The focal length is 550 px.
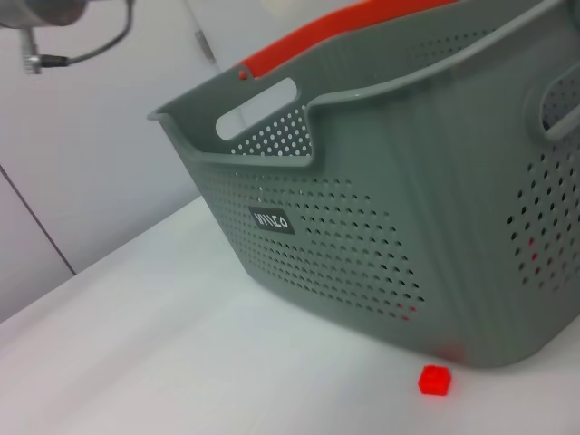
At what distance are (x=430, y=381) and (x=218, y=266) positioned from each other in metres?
0.338

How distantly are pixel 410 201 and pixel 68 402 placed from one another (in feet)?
1.299

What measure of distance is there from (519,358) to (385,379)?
0.088 meters

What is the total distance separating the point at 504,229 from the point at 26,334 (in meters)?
0.617

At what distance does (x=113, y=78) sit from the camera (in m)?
0.839

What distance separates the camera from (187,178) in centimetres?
92.7

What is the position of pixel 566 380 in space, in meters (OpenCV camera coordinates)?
(0.155, 0.091, 0.318)

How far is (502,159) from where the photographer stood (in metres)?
0.277

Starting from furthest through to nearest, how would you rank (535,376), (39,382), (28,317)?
(28,317)
(39,382)
(535,376)

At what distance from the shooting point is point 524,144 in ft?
0.921

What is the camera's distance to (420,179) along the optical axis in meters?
0.281

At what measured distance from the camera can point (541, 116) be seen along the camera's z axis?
0.278 m

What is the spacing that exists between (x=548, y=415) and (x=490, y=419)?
3.1 cm

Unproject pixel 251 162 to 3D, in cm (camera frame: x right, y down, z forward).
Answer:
(-3.0, -3.9, 37.2)

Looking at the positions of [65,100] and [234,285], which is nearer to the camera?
[234,285]

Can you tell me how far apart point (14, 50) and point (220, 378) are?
586 millimetres

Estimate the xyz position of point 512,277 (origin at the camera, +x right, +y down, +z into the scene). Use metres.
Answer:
(0.121, 0.032, 0.308)

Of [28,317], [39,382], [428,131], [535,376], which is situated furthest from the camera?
[28,317]

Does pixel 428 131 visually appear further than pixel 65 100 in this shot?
No

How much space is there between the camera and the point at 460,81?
0.821ft

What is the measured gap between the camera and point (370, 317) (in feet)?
1.297

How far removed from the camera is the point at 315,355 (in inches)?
16.81
